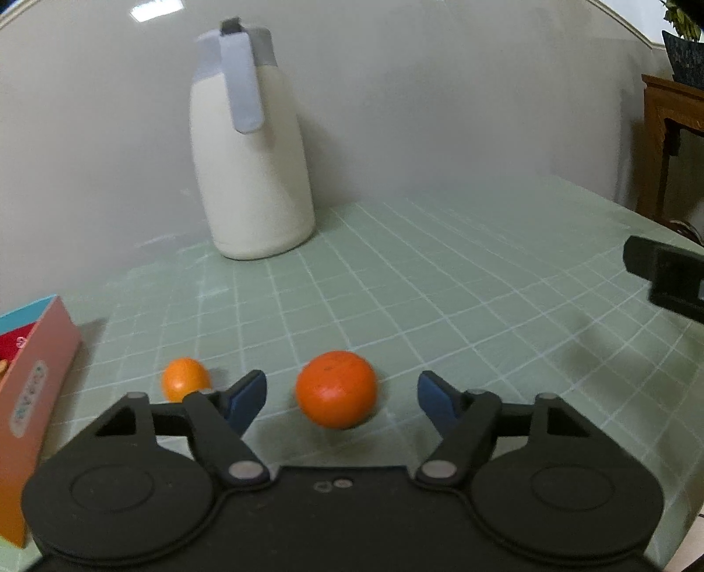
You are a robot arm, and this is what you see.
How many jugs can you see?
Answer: Just one
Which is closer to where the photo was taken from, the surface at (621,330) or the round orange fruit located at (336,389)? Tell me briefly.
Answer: Looks like the round orange fruit located at (336,389).
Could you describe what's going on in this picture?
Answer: A dark gripper is reaching over a pale green surface with a white grid pattern, where two orange fruits are resting. A cream jug with a grey handle stands near a plain light wall, and part of a pink and orange box shows at the left. At the right edge there is some wooden furniture with a potted plant on it.
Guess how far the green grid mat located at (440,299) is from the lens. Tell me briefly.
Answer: Looks like 9.9 inches.
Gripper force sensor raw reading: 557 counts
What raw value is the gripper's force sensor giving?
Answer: The gripper's force sensor is reading 557 counts.
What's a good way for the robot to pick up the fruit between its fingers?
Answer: Close the fingers gently around its sides so the fruit isn't squashed, then lift it slowly.
